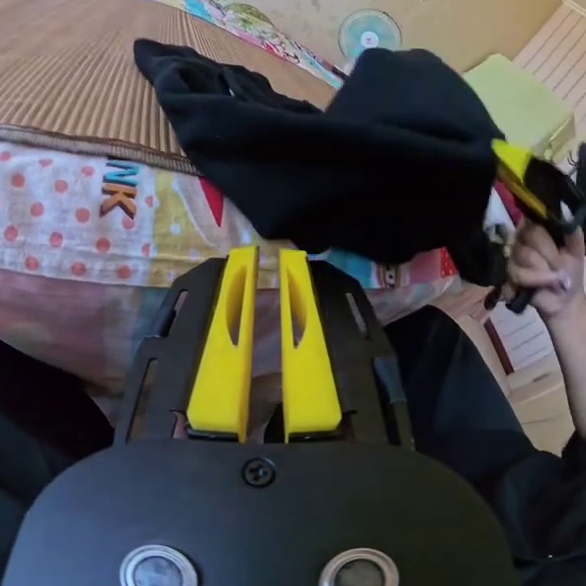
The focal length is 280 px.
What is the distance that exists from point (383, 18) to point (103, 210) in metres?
2.118

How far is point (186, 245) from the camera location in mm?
198

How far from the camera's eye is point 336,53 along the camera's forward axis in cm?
164.7

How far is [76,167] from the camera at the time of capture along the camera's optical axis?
0.153 metres

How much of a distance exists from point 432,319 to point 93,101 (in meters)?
0.617

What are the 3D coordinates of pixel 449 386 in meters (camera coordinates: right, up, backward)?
(0.261, -0.163, -0.422)

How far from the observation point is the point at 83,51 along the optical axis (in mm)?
204

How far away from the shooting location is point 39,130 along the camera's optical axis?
13.3 centimetres

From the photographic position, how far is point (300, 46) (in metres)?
1.488

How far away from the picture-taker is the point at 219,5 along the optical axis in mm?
997

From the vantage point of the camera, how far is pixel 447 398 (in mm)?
409

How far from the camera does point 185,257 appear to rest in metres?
0.196

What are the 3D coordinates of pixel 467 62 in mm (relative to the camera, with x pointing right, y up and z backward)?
(1874, 2248, -1901)

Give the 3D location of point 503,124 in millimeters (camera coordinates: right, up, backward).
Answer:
(1997, 1458, -1849)
